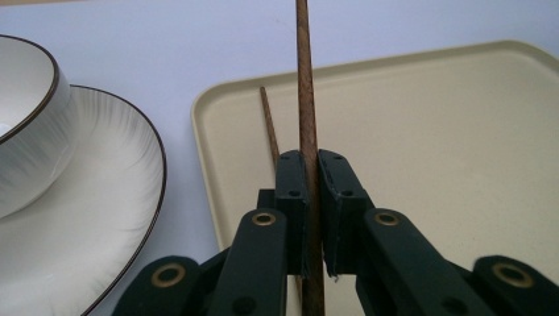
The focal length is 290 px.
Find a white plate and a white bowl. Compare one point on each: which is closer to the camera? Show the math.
White plate: pixel (73, 240), depth ≈ 16.0 cm
White bowl: pixel (37, 108), depth ≈ 12.8 cm
Compare the depths: 12.8 < 16.0
Closer to the camera: white bowl
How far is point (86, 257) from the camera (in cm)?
15.4
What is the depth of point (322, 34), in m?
0.322
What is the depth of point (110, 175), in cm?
18.5
